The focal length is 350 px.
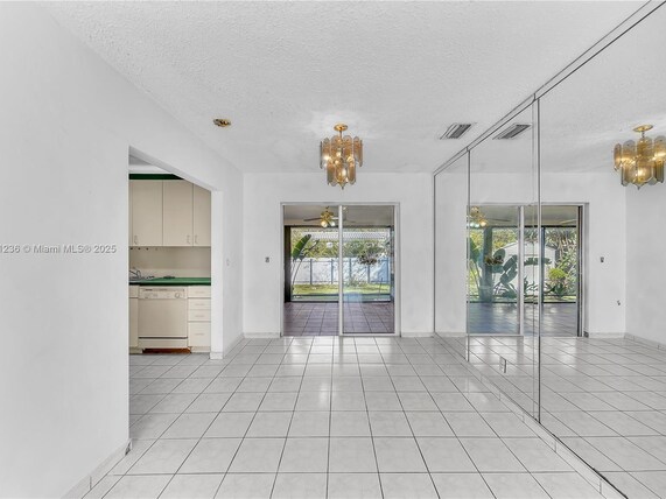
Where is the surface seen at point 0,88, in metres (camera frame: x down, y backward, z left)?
(-0.74, -1.64, 1.52)

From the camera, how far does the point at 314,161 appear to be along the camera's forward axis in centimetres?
507

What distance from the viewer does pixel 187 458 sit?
2.48 m

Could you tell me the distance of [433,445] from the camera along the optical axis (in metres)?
2.58

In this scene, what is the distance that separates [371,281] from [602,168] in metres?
3.84

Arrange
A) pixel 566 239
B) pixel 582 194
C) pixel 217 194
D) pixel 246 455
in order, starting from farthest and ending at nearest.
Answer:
pixel 217 194, pixel 566 239, pixel 582 194, pixel 246 455

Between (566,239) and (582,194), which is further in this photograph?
(566,239)

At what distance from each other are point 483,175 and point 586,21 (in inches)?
92.8

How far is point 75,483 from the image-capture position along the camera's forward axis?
206 cm

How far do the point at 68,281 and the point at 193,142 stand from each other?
2280 mm

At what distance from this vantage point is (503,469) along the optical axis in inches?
90.8

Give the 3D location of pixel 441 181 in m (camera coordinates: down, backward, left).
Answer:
(-1.07, -5.48, -1.71)

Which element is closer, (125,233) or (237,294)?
(125,233)

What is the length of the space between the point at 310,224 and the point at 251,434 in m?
5.96

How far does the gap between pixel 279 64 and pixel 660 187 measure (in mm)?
2336

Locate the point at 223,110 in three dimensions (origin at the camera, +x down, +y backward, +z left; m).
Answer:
(-1.28, -3.25, 1.01)

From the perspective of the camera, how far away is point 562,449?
244cm

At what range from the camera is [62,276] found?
199cm

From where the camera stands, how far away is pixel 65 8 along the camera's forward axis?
1884 mm

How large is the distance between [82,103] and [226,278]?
3158 mm

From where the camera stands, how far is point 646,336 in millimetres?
1972

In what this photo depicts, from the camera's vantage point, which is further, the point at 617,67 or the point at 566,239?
the point at 566,239

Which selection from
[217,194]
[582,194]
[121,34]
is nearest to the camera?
[121,34]
